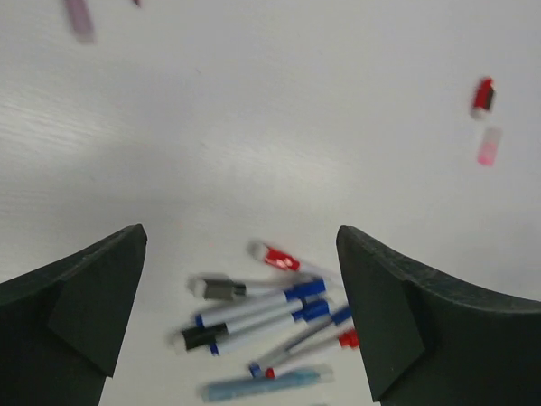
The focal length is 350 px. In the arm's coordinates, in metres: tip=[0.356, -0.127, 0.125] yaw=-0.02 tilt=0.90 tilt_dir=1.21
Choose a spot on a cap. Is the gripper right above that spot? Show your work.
Cap: at (482, 97)
Where the gripper would land: (184, 208)
Gap right in the picture ≈ 0.300 m
Gap up in the picture ≈ 0.101 m
Picture right, in the arm's axes = (cos(yaw), sin(yaw)) = (cos(-0.02), sin(-0.02)) = (1.000, -0.020)
Picture up, in the arm's axes = (-sin(yaw), cos(yaw)) = (0.020, 1.000)
Move = gap right × picture right + gap up × picture up = 0.300 × (1.000, -0.020) + 0.101 × (0.020, 1.000) = (0.302, 0.095) m
New position = tip + move = (0.356, -0.127) + (0.302, 0.095) = (0.658, -0.032) m
Distance to move = √(0.302² + 0.095²) = 0.317 m
Lined up (within 0.02 m)? 0.317 ≥ 0.02, so no
